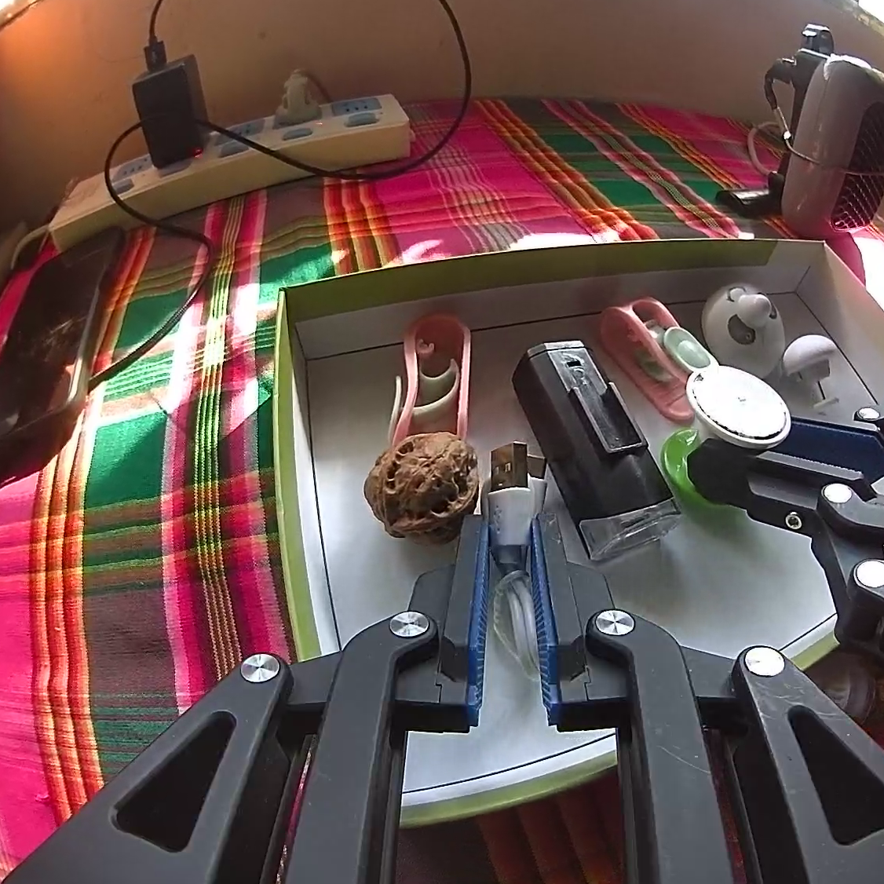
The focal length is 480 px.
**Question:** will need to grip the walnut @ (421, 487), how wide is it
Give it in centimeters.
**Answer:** The walnut @ (421, 487) is roughly 2.9 centimeters across.

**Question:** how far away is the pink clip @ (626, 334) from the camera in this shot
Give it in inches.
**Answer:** The pink clip @ (626, 334) sits 6.5 inches from the camera.

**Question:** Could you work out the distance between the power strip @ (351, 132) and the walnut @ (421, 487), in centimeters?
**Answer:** Taking depth into account, the power strip @ (351, 132) and the walnut @ (421, 487) are 23.8 centimeters apart.

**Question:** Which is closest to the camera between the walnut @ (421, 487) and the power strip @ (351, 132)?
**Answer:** Depth-wise, of the walnut @ (421, 487) and the power strip @ (351, 132), the nearer is the walnut.

